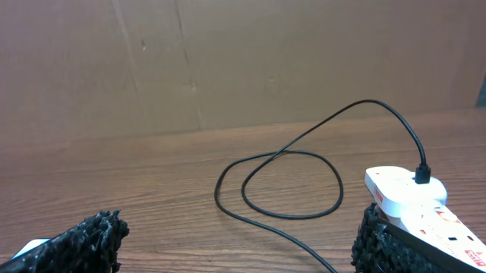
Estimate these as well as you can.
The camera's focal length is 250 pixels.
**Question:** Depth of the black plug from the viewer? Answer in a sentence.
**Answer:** The black plug lies at roughly 27.6 cm from the camera.

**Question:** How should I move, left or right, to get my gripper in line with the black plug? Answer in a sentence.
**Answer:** The black plug is positioned to the gripper's right.

